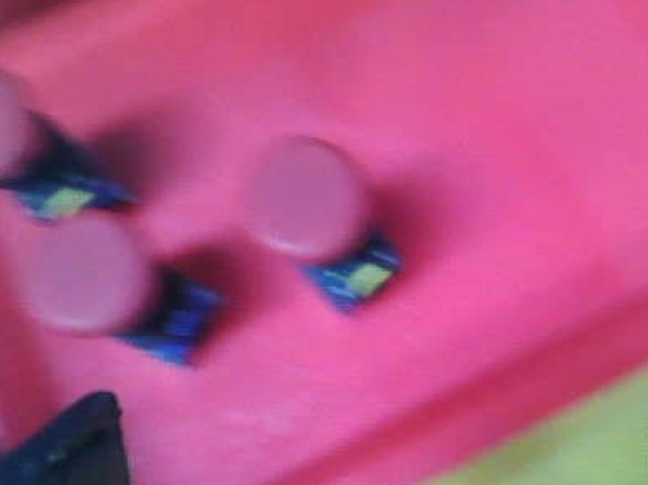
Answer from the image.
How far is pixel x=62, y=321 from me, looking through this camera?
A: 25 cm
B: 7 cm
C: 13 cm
A
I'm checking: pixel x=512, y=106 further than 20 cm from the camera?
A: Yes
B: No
A
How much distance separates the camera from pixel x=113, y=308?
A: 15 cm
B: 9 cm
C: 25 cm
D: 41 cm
C
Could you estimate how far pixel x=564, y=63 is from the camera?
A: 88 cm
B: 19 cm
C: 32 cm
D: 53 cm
C
